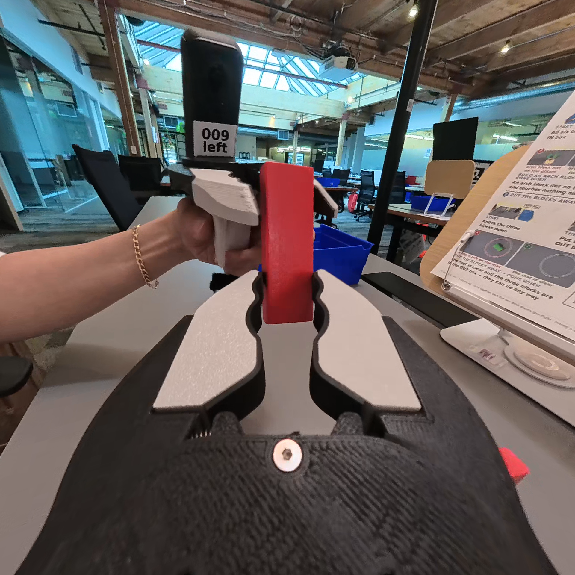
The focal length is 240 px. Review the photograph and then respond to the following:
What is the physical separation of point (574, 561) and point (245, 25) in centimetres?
597.0

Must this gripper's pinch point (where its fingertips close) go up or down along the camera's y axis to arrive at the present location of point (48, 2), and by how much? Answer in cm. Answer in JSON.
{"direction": "up", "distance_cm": 459.9}

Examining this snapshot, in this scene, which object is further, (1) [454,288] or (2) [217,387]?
(1) [454,288]

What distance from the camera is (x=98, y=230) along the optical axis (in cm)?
347.7

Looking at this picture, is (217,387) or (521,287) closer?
(217,387)

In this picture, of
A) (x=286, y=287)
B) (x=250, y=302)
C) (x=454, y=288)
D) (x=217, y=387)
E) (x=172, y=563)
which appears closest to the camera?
(x=172, y=563)

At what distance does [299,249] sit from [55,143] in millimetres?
6349

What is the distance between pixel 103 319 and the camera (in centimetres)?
39.7

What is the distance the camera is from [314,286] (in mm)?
125

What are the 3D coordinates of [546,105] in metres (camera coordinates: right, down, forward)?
(5.359, -3.751, 4.982)

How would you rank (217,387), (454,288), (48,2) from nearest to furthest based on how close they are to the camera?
(217,387) < (454,288) < (48,2)

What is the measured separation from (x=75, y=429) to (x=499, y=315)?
0.47 meters

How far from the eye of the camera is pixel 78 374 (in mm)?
296

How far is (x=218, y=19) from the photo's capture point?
151.18 inches

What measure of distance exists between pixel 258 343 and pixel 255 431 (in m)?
0.21

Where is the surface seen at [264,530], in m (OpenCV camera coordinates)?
(-0.004, 0.041, 0.041)

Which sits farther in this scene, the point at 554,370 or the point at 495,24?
the point at 495,24

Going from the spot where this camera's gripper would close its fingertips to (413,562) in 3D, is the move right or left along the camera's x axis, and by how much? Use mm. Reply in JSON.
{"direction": "right", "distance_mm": 19}

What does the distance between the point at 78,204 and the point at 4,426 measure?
18.505 feet

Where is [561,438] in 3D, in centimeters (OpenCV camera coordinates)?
(29.6, 16.3, 26.0)

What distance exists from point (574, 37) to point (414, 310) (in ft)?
24.53

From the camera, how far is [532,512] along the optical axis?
20.1 centimetres

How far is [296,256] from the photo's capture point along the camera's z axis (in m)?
0.14

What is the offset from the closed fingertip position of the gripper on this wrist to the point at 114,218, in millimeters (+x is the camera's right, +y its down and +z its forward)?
(-622, -241, 723)

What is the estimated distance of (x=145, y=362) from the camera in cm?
7.4

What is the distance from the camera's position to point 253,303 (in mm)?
101

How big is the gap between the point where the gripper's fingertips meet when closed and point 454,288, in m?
0.30
